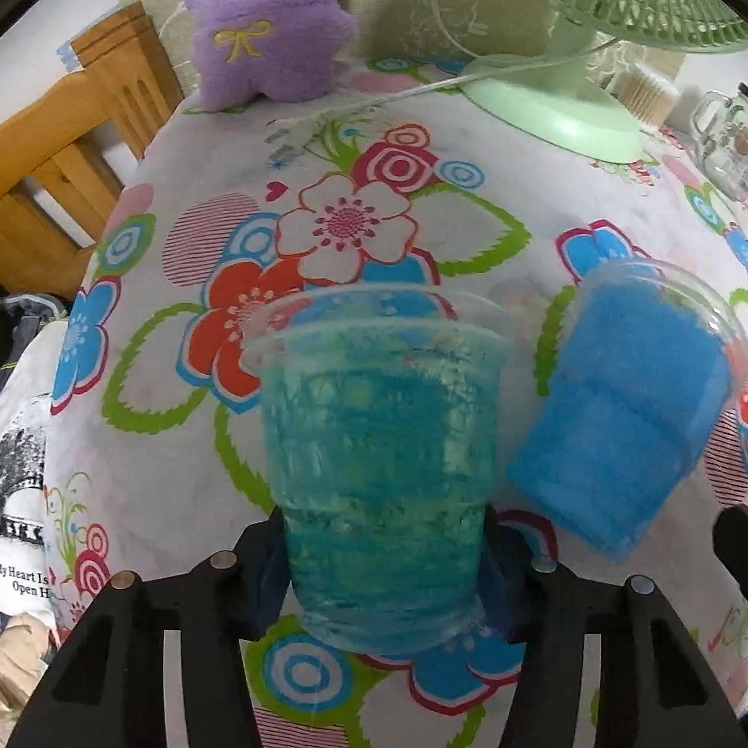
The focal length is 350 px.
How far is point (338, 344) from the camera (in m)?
0.075
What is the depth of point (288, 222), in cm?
16.1
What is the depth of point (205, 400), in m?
0.137
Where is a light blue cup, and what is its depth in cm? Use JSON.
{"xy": [381, 380], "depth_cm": 7.4}
